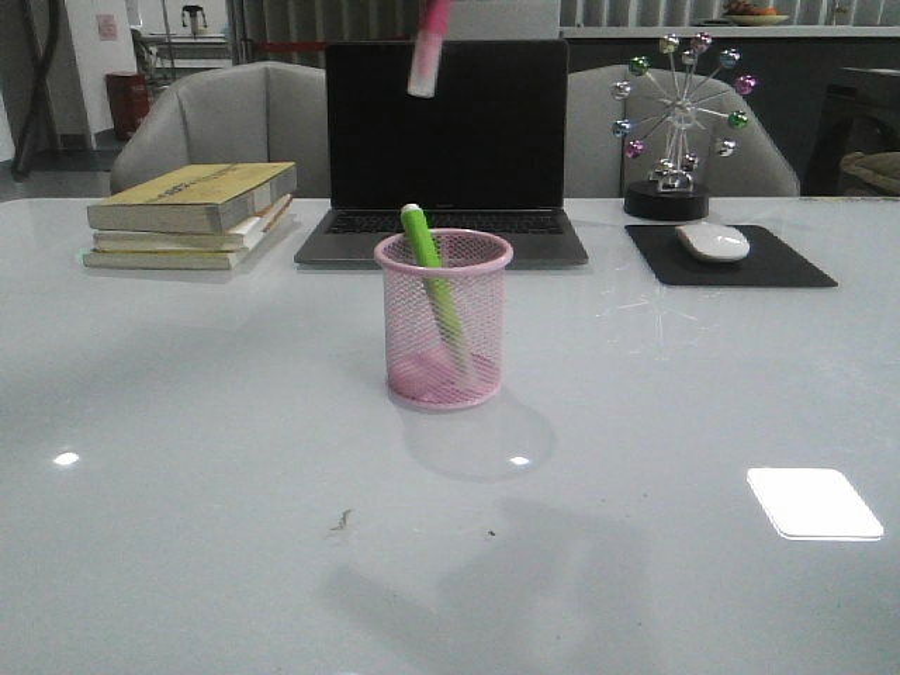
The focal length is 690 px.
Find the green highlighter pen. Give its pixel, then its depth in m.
(422, 236), 0.468 m
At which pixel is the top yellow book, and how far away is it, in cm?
(189, 203), 70.0 cm
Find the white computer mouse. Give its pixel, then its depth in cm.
(712, 242), 70.6 cm
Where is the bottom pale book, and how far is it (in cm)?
(131, 258), 71.4 cm
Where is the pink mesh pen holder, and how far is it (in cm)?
(445, 288), 42.0 cm
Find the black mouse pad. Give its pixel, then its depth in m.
(668, 252), 0.756 m
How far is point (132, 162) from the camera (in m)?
1.145
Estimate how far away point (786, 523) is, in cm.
35.4
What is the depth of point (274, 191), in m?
0.814
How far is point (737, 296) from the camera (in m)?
0.645
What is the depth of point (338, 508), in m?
0.369
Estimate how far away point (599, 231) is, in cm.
84.5
